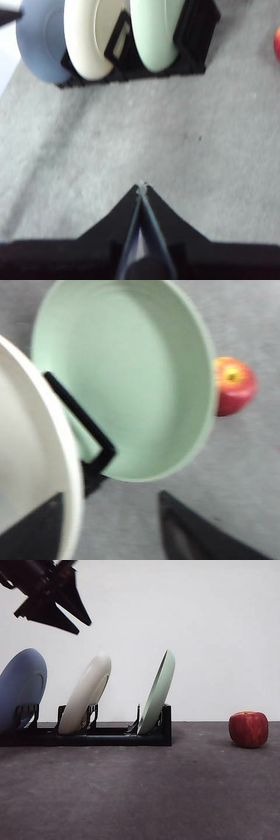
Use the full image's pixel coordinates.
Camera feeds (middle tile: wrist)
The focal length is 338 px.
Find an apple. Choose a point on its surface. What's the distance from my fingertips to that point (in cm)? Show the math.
Where the fingertips would meet: pixel (111, 502), depth ≈ 13.3 cm
Apple: pixel (234, 386), depth ≈ 42.7 cm
Forward = object depth - fingertip depth = 42.7 - 13.3 = 29.4 cm
Right of the fingertips ≈ 15.5 cm
Down from the fingertips ≈ -8.7 cm
Straight-line distance = √(forward² + right² + down²) = √(29.4² + 15.5² + (-8.7)²) = 34.4 cm
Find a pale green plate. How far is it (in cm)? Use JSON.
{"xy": [125, 366], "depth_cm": 31.8}
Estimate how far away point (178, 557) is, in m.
0.111
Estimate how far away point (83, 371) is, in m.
0.344
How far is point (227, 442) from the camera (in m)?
0.457
